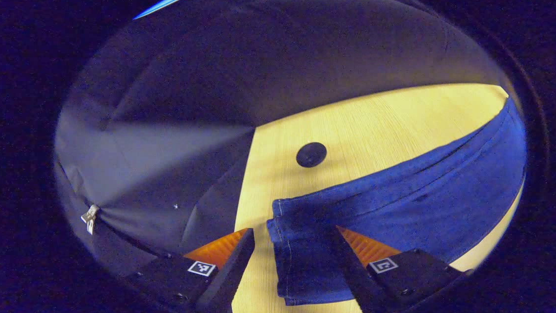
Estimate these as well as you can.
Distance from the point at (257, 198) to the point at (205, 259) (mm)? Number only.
227
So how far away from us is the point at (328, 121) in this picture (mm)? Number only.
345
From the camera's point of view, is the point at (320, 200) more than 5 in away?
Yes
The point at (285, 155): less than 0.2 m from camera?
No
